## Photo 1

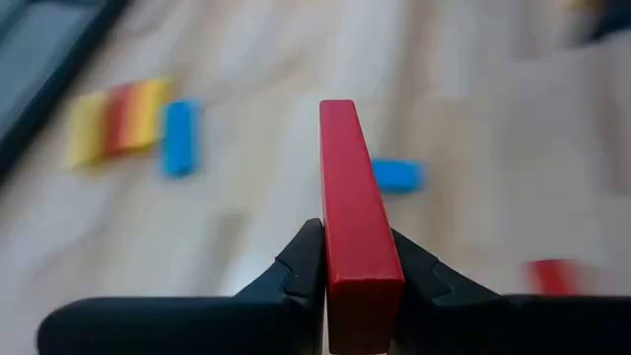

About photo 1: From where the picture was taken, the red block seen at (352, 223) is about 3 inches away.
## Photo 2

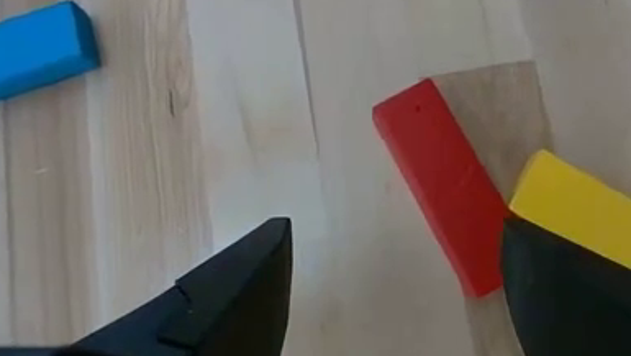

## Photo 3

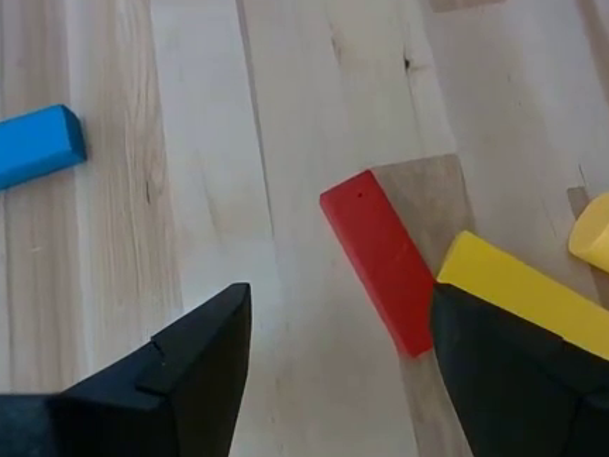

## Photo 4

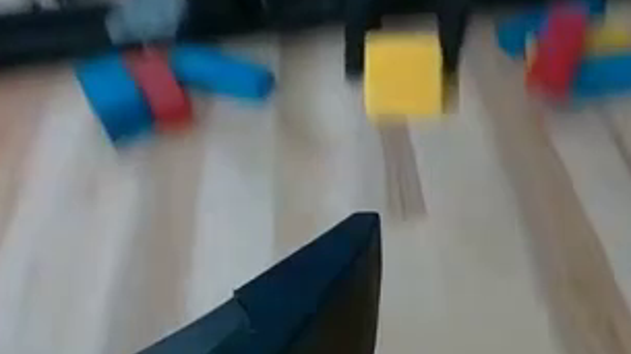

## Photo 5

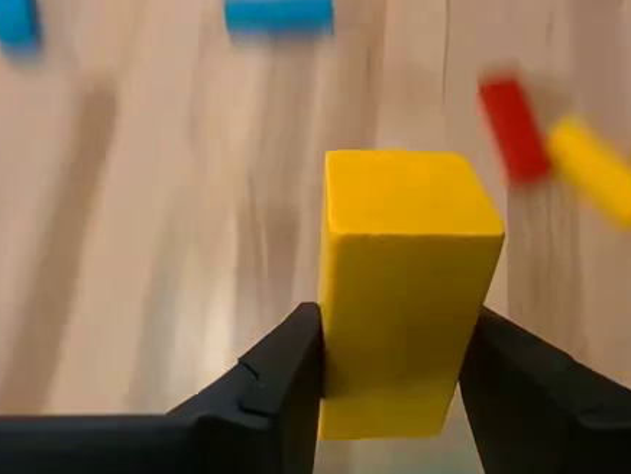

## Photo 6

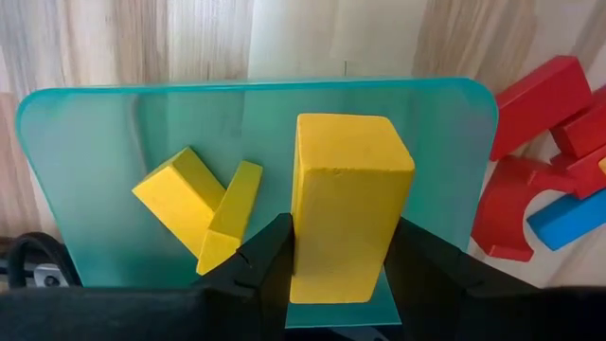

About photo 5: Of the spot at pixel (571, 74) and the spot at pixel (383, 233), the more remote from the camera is the spot at pixel (571, 74).
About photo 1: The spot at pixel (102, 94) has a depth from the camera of 12 inches.
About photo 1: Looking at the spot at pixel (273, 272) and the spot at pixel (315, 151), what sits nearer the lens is the spot at pixel (273, 272).
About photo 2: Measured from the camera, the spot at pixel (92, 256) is 8 inches away.
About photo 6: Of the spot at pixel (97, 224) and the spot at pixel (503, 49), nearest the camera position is the spot at pixel (503, 49).
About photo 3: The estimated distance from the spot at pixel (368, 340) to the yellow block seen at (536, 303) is 3 inches.
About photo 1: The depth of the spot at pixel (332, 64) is 14 inches.
